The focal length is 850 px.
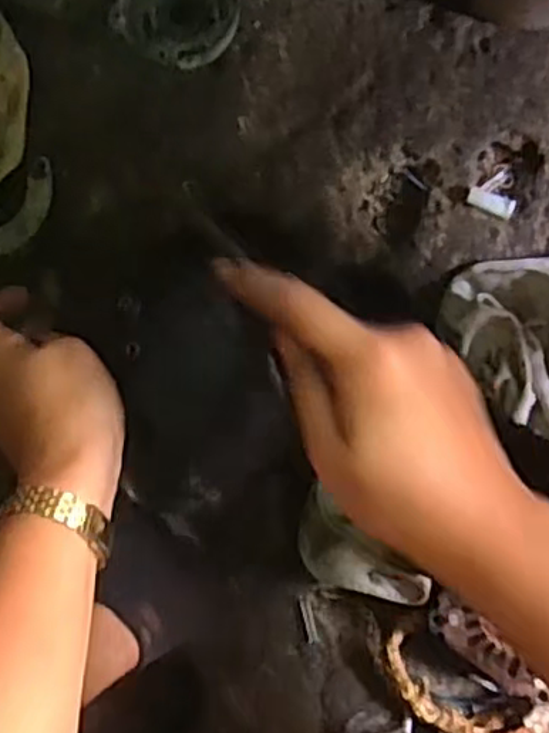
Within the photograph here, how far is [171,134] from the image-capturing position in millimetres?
623

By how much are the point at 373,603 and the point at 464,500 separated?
32.1 cm

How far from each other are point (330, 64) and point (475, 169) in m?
0.129

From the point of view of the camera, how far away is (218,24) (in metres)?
0.607

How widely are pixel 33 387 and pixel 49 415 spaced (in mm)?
17

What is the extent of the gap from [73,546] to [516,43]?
1.545ft

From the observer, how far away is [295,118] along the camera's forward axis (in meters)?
0.615

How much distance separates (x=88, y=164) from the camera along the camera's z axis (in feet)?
2.039

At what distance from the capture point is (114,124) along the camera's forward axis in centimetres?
62.0

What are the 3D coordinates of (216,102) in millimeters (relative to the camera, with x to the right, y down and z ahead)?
(-42, -192, 619)

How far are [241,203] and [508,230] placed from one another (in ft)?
0.632

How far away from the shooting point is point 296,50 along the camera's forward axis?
613mm

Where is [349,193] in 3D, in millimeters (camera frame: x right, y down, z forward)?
(54, -126, 624)

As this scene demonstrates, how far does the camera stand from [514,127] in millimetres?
615

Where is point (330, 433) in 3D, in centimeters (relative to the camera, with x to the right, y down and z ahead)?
(2.2, 2.7, 33.4)

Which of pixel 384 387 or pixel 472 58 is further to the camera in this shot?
pixel 472 58

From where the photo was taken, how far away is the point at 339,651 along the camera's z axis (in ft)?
2.078

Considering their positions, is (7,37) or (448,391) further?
(7,37)

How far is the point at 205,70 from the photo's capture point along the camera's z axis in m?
0.616

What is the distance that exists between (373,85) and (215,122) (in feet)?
0.380

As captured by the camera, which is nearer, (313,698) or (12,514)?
(12,514)
